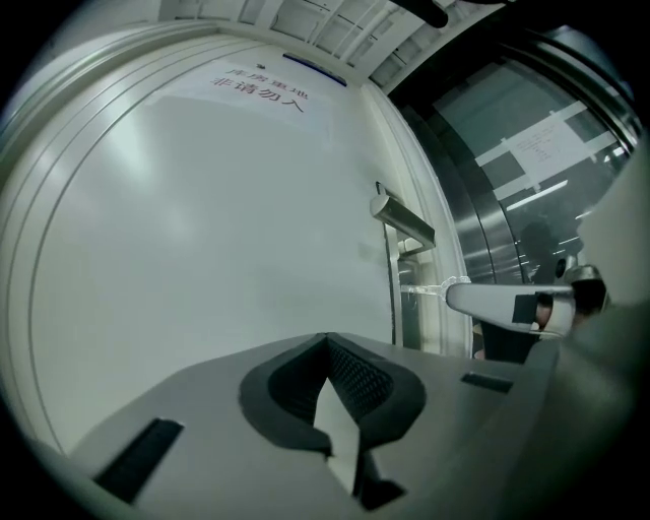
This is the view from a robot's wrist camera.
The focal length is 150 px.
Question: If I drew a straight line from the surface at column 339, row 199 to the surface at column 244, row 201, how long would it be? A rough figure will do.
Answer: roughly 118 mm

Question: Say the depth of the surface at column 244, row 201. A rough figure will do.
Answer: roughly 127 mm

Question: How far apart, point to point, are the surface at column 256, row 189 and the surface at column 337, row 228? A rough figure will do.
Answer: roughly 98 mm

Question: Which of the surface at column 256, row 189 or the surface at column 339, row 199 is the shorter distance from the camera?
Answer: the surface at column 256, row 189

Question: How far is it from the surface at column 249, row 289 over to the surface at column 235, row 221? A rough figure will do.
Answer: roughly 59 mm

